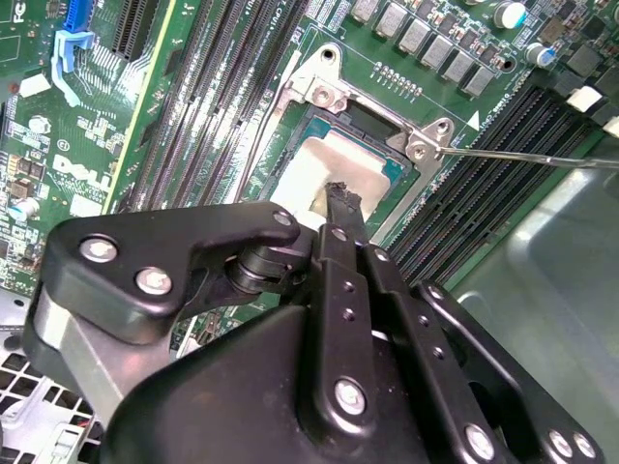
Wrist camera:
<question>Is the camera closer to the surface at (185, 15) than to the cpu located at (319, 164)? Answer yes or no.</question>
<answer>Yes.</answer>
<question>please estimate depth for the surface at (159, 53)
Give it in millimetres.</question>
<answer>117 mm.</answer>
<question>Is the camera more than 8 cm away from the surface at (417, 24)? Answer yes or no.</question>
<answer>Yes.</answer>
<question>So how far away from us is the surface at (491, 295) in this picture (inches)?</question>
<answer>7.3 in.</answer>
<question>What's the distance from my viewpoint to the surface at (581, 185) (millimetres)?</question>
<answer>169 mm.</answer>
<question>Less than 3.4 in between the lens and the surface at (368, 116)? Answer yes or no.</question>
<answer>No.</answer>
